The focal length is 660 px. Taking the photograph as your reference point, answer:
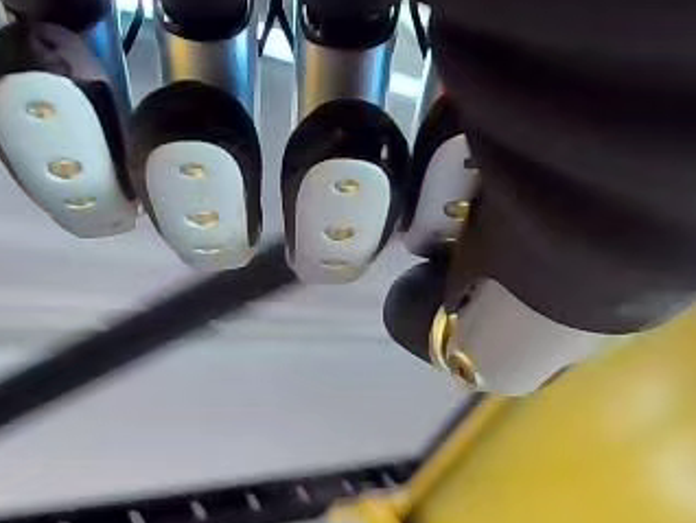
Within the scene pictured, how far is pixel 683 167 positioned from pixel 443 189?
0.035 metres

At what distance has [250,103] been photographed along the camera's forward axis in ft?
0.397

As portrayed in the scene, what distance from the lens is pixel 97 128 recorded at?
95mm

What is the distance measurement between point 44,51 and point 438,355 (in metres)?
0.075

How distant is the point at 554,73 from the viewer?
0.062 meters

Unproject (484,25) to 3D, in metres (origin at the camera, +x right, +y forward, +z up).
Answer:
(0.012, 0.060, 0.021)

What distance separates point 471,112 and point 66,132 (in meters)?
0.056

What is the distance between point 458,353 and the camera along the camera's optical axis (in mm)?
110

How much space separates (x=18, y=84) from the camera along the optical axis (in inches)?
3.32

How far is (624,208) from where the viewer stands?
2.75 inches

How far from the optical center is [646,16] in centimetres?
5.5

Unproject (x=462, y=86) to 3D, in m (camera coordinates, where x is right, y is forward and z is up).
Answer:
(0.012, 0.069, 0.018)

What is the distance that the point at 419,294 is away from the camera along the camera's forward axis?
116mm

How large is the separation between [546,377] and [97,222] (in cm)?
8.0

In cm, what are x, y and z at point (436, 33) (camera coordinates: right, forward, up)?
(0.9, 6.8, 2.3)

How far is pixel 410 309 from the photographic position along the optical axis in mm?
120
